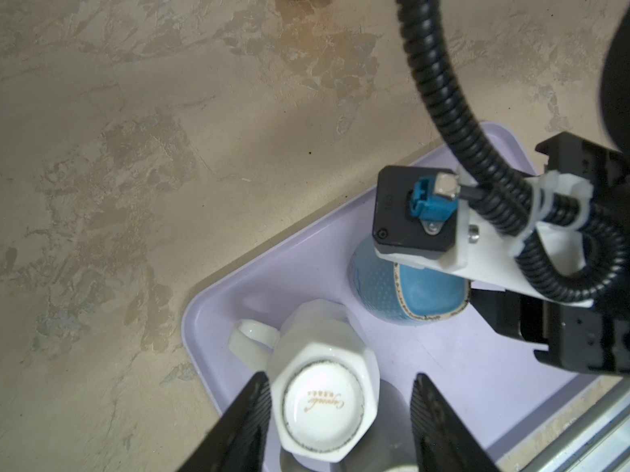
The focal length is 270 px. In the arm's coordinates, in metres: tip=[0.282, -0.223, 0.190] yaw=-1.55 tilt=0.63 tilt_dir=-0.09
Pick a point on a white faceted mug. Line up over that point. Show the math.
White faceted mug: at (323, 403)
Going straight down, the gripper lands at: (337, 349)
Offset right in the image ≈ -0.008 m
Offset up in the image ≈ -0.026 m
Image right, in the arm's axes = (cos(yaw), sin(yaw)) = (cos(-1.55), sin(-1.55)) = (0.021, -1.000)
Image up, in the arm's axes = (-sin(yaw), cos(yaw)) = (1.000, 0.021)
Move = offset right * image right + offset up * image up = -0.008 * (0.021, -1.000) + (-0.026) * (1.000, 0.021) = (-0.026, 0.007) m
Goal = tip + move = (0.282, -0.223) + (-0.026, 0.007) = (0.256, -0.216) m
Length of the move = sqrt((-0.026)^2 + 0.007^2) = 0.027 m
Lined up before the move (within 0.02 m)? 0.027 >= 0.02, so no
